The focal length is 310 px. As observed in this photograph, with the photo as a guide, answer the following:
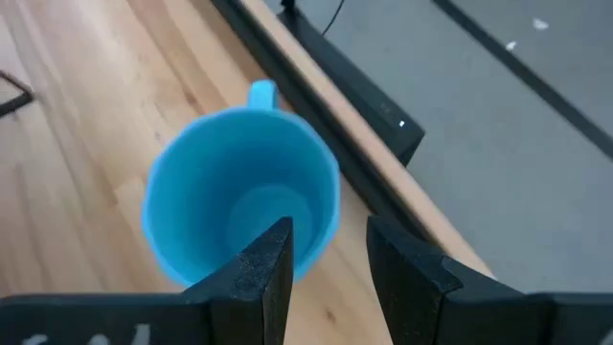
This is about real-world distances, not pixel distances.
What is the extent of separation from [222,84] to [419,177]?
0.983 metres

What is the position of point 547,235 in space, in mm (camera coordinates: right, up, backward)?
(822, -213, -1048)

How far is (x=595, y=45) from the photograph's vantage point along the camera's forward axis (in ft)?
4.258

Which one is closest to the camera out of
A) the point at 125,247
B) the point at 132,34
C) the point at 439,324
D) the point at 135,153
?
the point at 439,324

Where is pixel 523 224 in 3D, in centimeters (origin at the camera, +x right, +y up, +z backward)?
(75.0, -17.9, -106.3)

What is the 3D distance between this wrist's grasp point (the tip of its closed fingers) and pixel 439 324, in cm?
5.1

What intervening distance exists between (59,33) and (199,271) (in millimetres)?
312

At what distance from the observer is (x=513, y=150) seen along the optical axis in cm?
115.1

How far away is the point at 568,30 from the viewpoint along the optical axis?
1.327m

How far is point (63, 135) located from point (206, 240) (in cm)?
18.3

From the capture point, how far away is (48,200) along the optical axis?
0.248 m

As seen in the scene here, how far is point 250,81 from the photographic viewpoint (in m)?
0.277

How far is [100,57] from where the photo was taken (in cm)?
29.5

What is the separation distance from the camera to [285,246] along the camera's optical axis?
0.270 feet

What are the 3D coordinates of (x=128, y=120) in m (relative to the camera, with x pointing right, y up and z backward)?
(-0.153, 0.045, -0.270)

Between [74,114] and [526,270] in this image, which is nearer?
[74,114]

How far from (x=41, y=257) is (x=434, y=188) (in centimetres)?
109.9

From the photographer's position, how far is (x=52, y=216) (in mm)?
244

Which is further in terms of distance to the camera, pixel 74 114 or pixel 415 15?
pixel 415 15

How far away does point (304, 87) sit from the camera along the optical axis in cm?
25.8

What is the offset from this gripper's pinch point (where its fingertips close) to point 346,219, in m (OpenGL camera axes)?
(0.020, -0.017, -0.123)

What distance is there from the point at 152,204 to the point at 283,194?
4.08 inches

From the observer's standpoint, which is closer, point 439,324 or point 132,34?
point 439,324

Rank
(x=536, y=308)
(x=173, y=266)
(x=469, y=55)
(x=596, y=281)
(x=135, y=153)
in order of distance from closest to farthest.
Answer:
(x=536, y=308) < (x=173, y=266) < (x=135, y=153) < (x=596, y=281) < (x=469, y=55)

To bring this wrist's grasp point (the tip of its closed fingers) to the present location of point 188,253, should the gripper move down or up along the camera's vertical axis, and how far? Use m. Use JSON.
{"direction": "down", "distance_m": 0.022}

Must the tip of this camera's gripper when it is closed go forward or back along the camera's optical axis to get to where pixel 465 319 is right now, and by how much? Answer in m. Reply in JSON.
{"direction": "back", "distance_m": 0.055}

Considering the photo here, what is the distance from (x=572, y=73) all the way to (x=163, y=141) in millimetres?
1608
